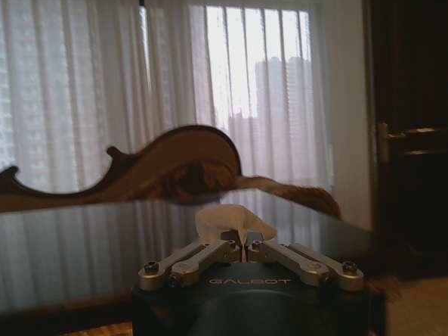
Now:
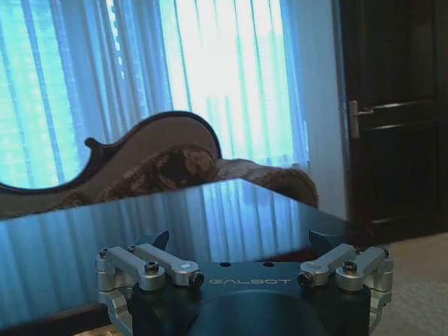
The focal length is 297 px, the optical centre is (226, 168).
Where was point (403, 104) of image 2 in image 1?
[438, 129]
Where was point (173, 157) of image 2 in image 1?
[191, 170]
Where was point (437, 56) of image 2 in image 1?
out of view
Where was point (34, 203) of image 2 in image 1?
[52, 208]
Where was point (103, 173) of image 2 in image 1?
[122, 183]
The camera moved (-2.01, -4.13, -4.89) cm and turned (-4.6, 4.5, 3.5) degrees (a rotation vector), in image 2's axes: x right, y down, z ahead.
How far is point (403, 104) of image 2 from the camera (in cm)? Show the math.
Match in image 1: (438, 129)
Lens distortion: small
Without the rotation = (438, 129) rotated by (4.6, -4.5, -3.5) degrees = (404, 95)
Shift in y = 95 − 104 = -9 px, too small to triangulate
Depth by eye ≈ 185.9 cm
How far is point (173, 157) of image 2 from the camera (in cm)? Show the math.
Match in image 1: (191, 170)
Lens distortion: small
Without the rotation = (191, 170) rotated by (4.6, -4.5, -3.5) degrees = (166, 149)
Shift in y = 149 − 157 = -8 px, too small to triangulate
Depth by eye ≈ 165.3 cm
